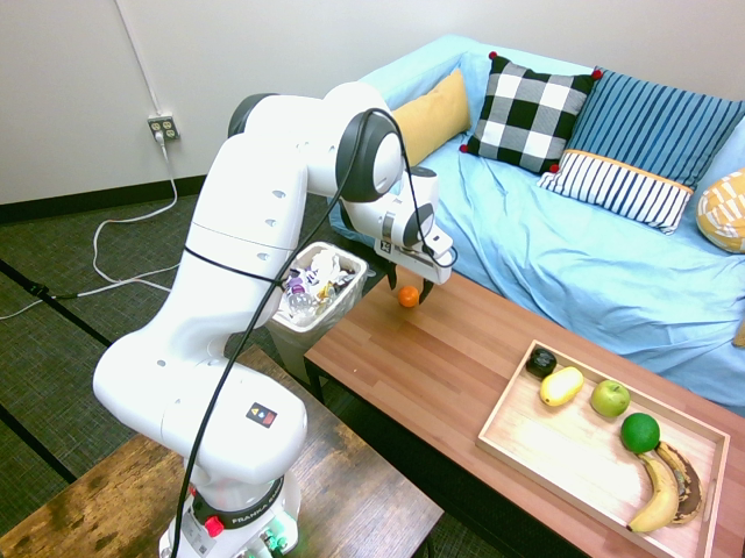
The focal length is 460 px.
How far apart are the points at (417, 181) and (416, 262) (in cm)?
21.5
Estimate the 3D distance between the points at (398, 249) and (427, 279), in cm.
9.9
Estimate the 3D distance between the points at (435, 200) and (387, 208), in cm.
12.7
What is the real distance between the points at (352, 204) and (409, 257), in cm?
25.6
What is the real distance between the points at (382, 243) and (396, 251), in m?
0.043
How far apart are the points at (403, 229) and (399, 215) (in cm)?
2.8
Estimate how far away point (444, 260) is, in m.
1.024
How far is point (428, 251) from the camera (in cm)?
101.0
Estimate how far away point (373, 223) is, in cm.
91.9
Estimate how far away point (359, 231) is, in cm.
95.4
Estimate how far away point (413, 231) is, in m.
0.896
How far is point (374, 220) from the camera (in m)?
0.915
